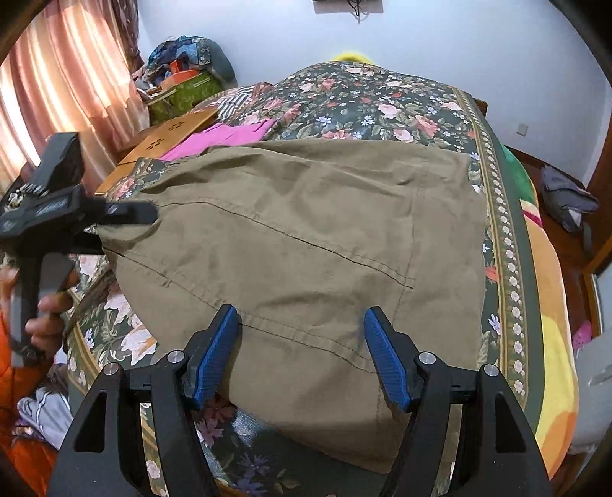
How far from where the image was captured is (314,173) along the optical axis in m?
0.181

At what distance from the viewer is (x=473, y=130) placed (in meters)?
0.294

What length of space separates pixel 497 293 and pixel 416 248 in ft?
0.386

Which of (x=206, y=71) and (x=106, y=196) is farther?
(x=206, y=71)

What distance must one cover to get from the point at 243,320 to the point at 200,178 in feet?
0.411

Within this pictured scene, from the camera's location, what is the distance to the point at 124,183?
0.359 meters

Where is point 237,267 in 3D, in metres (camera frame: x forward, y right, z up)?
(0.134, -0.035, -0.008)

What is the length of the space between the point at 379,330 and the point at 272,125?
1.455ft

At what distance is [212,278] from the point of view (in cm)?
13.1

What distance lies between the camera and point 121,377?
0.056 meters

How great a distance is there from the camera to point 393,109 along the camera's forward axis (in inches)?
13.16

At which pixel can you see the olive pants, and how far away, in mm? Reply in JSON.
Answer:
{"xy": [306, 237], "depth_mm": 145}

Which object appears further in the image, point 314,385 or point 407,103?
point 407,103

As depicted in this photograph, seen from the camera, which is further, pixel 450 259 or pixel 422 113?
pixel 422 113

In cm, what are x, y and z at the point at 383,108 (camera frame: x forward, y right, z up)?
(33.5, 14.7, 25.3)

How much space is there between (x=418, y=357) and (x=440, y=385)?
1.5cm

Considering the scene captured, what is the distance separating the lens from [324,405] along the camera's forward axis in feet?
0.290

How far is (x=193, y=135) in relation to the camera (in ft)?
1.726

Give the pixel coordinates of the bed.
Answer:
(509, 245)
